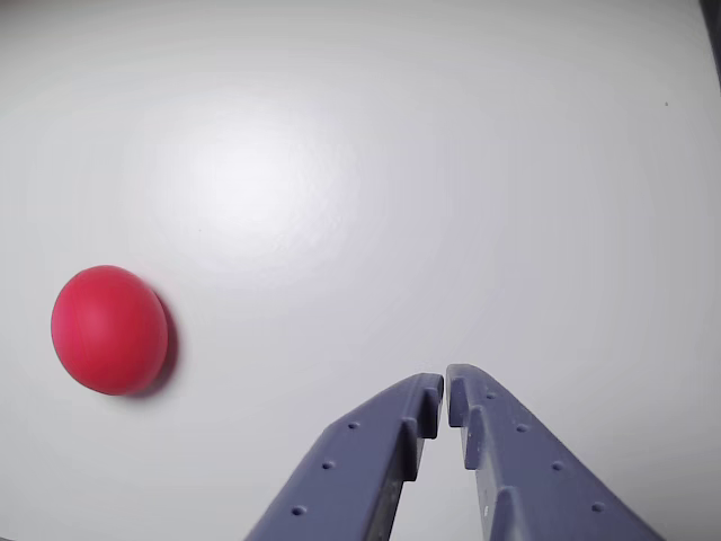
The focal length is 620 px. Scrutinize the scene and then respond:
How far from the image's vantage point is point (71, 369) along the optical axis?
26.0 cm

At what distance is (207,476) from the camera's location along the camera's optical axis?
296 mm

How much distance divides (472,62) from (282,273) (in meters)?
0.15

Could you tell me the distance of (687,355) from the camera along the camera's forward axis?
0.31m

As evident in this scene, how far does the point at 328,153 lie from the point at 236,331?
0.341 ft

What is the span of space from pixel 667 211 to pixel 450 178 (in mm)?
125

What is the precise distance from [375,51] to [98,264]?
19.6 centimetres

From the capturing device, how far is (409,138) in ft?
1.05

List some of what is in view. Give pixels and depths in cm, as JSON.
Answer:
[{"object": "red ball", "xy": [110, 329], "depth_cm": 26.2}]

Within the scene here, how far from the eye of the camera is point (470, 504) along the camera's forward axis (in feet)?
0.98

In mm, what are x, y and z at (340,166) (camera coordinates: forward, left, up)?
(317, 34, 52)

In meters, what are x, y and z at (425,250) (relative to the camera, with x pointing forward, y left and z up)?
(0.313, -0.010, 0.008)

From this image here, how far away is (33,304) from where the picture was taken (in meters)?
0.30

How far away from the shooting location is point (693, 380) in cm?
30.9

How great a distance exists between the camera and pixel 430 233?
31.5cm
